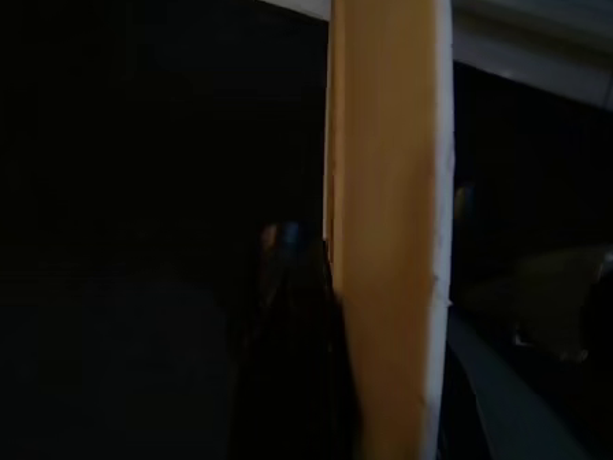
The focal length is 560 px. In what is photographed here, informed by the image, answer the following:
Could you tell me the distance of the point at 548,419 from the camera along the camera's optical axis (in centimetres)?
7.0

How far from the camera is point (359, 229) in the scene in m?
0.074

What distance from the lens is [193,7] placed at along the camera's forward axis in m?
0.629

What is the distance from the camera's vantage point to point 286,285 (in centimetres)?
8.4

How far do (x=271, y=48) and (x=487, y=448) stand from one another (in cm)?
63.7

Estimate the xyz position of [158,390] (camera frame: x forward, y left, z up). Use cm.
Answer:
(69.4, 18.2, -19.7)

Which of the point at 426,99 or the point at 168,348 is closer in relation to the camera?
the point at 426,99

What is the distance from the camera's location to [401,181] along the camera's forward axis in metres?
0.065

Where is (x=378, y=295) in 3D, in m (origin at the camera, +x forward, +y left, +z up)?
(0.068, -0.009, -0.008)

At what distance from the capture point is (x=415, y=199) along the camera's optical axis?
0.202 ft

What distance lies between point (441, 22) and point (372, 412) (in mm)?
46

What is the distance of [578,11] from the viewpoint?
0.619 meters

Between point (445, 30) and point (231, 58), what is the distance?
24.51 inches

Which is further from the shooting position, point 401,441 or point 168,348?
point 168,348

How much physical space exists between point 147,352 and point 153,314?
48 millimetres

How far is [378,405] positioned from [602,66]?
0.807 m

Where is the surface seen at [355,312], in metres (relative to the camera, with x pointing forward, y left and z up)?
(0.074, -0.006, -0.011)

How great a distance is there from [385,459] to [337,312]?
2.1 centimetres

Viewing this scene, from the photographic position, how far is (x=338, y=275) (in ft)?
0.273

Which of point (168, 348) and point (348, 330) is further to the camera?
point (168, 348)

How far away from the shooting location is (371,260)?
0.070 m
